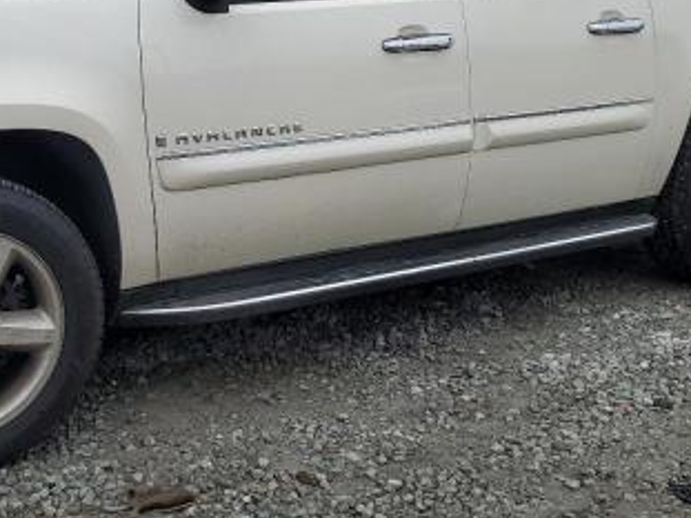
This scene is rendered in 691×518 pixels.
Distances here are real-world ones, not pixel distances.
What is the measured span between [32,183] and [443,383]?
1.45 m

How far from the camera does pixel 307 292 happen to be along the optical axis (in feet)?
10.6

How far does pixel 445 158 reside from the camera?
11.5 ft

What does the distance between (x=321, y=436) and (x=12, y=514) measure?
0.90 m

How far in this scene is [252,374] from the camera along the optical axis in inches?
139

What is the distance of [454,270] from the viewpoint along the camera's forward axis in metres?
3.62

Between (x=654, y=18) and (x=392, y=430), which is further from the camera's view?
(x=654, y=18)

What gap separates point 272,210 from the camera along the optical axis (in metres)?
3.17

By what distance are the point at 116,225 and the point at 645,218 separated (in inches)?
86.3

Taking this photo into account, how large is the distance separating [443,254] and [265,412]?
2.80ft

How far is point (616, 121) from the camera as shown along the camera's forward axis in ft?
13.0

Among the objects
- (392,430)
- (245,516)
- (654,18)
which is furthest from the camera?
(654,18)

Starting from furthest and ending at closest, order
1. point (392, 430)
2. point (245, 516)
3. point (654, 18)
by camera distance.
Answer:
point (654, 18) → point (392, 430) → point (245, 516)

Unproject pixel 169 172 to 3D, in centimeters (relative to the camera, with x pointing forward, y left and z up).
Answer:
(295, 49, 24)

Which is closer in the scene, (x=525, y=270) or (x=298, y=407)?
(x=298, y=407)

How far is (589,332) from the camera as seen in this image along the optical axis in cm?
402

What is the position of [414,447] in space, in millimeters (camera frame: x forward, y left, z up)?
(3066, -183, -519)

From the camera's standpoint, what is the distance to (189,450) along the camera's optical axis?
2.99 metres

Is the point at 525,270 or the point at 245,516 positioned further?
the point at 525,270

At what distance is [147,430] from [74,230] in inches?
26.2

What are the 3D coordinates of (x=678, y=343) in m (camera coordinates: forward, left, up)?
(3.91, -1.14, -0.28)

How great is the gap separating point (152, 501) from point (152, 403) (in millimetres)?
625

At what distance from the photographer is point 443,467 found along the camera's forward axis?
2.96 m
